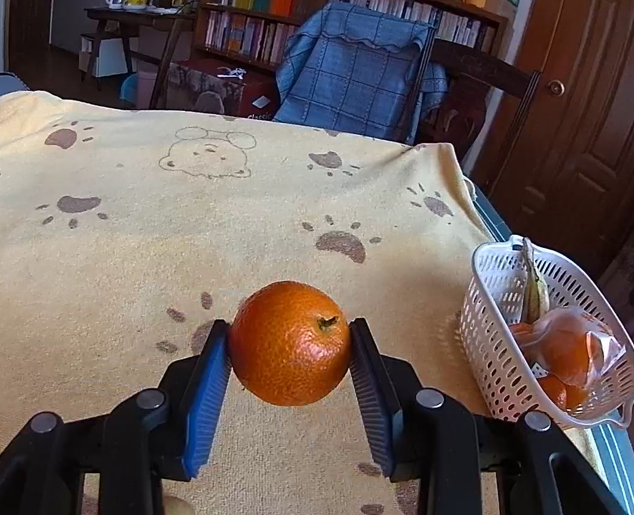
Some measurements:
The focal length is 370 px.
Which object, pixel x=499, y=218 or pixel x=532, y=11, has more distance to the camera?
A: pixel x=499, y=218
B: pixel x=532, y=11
B
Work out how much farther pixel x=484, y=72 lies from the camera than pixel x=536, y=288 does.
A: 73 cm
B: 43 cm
A
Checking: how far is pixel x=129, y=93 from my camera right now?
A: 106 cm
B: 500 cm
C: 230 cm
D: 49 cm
C
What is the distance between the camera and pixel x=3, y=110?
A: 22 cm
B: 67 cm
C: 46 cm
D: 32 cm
D
